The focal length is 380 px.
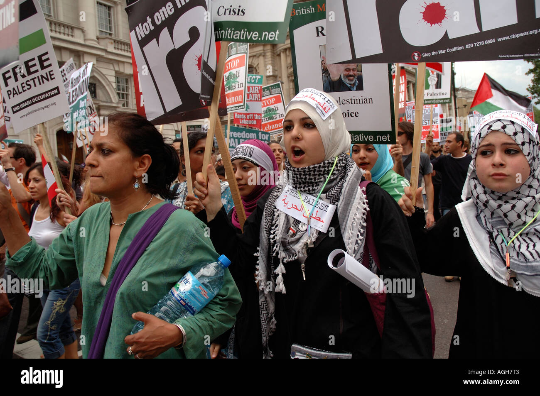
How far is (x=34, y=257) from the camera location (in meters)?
1.90

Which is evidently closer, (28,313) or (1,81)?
(1,81)

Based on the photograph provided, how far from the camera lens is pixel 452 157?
21.6 ft

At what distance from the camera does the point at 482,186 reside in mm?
1917

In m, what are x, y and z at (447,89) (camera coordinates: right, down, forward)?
(3.58, -2.18, 7.60)

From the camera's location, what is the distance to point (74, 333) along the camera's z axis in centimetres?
395

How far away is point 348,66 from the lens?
297cm

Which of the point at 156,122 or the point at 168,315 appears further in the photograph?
the point at 156,122

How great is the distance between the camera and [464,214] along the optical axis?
1982 millimetres

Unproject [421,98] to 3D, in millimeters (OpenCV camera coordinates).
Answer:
(889, -583, 2215)

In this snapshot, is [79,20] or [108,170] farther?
[79,20]

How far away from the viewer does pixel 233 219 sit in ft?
10.2

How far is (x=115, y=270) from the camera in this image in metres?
1.70

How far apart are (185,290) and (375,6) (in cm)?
220

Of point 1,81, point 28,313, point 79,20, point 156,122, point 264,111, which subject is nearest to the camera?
point 156,122

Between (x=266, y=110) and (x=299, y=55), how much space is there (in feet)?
19.5

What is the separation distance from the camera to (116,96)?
19.8 m

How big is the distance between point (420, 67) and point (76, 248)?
86.0 inches

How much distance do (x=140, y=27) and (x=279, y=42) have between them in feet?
3.23

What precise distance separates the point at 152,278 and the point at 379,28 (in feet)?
6.88

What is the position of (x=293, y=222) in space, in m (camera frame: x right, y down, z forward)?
(0.12, 0.13, 1.91)

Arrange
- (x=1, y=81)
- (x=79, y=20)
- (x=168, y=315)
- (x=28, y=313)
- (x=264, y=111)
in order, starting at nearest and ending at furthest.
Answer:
(x=168, y=315), (x=1, y=81), (x=28, y=313), (x=264, y=111), (x=79, y=20)

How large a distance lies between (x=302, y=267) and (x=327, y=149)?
60cm
